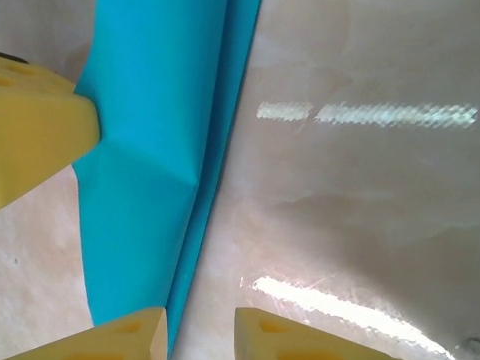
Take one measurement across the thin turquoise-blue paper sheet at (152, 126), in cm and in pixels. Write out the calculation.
Actual span ≈ 4.3 cm
Endpoints: (99, 114), (226, 143)
Apparent span = sqrt((226 - 99)^2 + (143 - 114)^2) = 130 px
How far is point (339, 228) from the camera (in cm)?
10.4
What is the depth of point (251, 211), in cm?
12.1
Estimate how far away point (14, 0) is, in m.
0.187
